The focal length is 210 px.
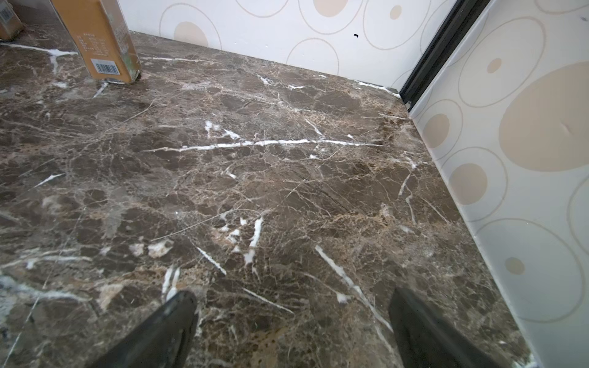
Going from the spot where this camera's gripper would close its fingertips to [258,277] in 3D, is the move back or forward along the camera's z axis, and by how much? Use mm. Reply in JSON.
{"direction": "forward", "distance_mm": 63}

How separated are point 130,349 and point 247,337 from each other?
0.302 ft

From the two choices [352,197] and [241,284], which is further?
[352,197]

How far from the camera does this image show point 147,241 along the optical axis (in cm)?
15.6

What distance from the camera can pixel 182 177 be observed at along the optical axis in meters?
0.193

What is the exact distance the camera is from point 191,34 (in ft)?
1.191

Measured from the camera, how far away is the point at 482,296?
187mm

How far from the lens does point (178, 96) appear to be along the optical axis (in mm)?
255

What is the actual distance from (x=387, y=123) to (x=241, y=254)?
278mm

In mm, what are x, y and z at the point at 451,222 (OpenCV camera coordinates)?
(176, 41, 229)

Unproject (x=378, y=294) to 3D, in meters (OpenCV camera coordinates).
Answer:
(0.070, 0.086, 0.169)

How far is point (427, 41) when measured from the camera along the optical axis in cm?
36.6

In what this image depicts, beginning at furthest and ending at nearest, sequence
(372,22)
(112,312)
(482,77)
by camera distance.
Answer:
(372,22) → (482,77) → (112,312)

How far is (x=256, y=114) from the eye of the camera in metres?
0.266

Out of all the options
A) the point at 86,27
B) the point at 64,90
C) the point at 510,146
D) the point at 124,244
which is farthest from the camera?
the point at 510,146

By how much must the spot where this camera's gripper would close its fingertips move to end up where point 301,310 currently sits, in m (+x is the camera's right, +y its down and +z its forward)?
(0.005, 0.037, 0.057)

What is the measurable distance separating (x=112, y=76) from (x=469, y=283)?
427 millimetres

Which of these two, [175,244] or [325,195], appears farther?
[325,195]

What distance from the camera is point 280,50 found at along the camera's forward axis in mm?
380

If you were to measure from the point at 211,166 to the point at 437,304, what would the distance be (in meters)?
0.235

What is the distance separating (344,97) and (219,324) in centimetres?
32.1

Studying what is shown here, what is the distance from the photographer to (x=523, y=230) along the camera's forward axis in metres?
0.231

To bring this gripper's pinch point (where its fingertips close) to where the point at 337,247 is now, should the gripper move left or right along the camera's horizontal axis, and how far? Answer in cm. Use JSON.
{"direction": "right", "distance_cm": 3.9}

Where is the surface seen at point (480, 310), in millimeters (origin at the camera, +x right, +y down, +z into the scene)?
(164, 104, 179)

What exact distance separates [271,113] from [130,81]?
0.170 meters

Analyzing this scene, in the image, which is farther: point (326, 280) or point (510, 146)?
point (510, 146)

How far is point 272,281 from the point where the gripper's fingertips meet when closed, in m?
0.069
